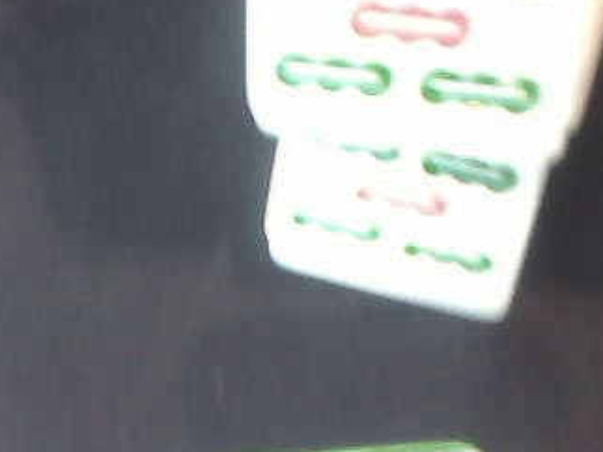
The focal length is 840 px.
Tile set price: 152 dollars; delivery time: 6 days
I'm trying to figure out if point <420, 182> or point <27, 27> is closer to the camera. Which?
Pretty sure it's point <420, 182>.
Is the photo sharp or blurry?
The photo is rather blurry, with the pale objects looking overexposed.
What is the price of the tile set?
The tile set costs 152 dollars.
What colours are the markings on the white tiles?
Green and red
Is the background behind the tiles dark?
Yes, it is dark.
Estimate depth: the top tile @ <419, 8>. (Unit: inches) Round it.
Approximately 4 in.
